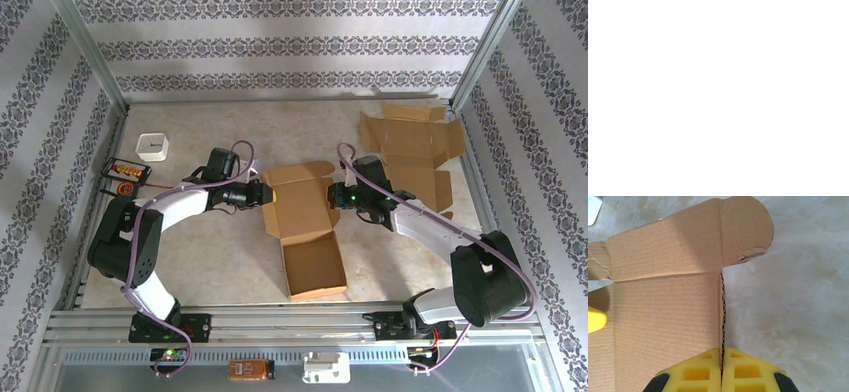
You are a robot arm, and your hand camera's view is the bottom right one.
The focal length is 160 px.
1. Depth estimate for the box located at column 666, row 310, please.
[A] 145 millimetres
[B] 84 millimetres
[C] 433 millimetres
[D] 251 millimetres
A
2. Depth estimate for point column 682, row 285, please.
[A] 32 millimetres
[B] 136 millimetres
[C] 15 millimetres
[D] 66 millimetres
B
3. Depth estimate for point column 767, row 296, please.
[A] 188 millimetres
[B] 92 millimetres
A
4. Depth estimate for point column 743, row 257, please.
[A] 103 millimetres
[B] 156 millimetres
A
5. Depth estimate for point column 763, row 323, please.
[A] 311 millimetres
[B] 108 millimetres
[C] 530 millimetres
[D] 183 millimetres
D
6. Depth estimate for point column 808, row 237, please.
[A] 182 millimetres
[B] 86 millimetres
A
